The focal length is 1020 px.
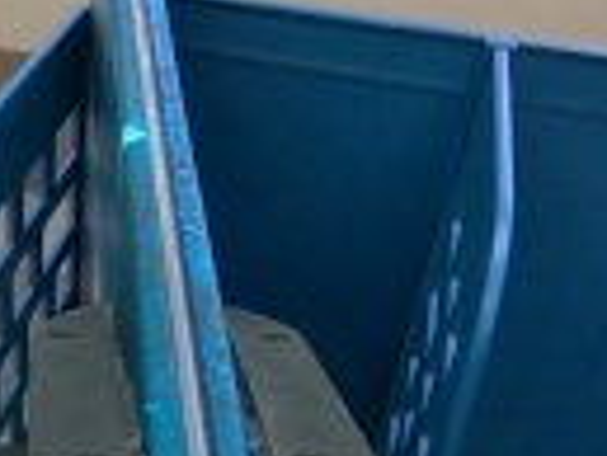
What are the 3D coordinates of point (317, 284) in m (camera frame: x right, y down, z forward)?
(0.002, 0.014, 0.256)

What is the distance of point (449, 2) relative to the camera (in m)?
1.359

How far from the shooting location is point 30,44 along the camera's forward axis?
1438 millimetres

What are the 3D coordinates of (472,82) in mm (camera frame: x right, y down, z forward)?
(33, -29, 225)

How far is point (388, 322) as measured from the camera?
0.258 m

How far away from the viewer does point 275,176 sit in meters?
0.243

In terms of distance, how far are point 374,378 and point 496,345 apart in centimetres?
3.1

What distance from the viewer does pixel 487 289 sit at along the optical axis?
0.159 metres

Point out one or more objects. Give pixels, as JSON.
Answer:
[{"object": "thin blue-edged book", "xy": [143, 185]}]

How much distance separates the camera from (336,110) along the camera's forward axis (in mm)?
234

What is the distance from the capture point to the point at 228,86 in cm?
23.4

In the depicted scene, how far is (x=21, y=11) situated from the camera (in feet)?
4.634
